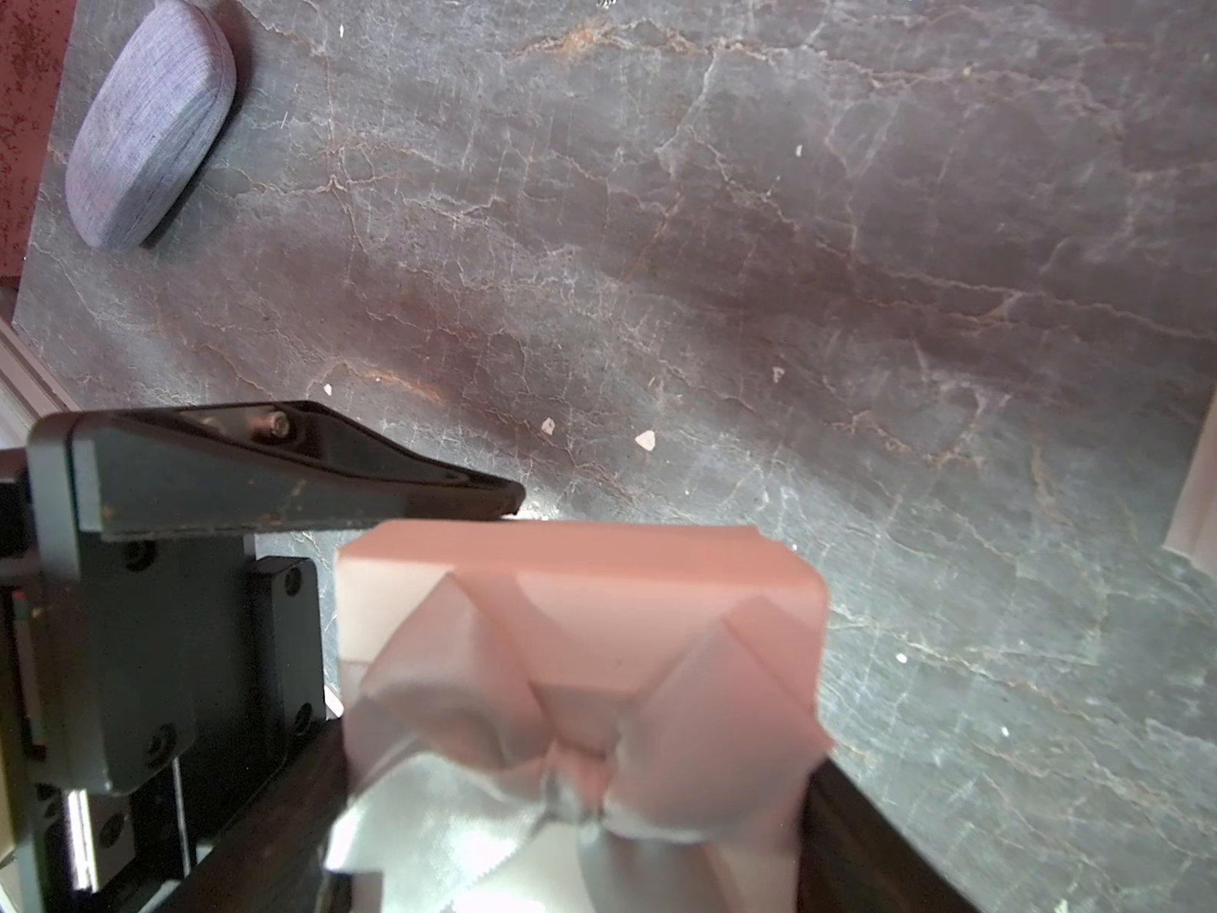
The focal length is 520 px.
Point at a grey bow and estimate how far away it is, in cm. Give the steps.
Pixel: (718, 743)
Opposite edges: (346, 741), (807, 775)
Apparent span = √((807 - 346)² + (775 - 741)²) = 462 px
Physical span ≈ 6.8 cm
Distance = focal length · physical span / apparent span = 520 · 6.8 / 462 = 7.7 cm
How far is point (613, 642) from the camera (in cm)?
7.5
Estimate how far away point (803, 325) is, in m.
0.203
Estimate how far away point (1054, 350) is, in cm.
17.4
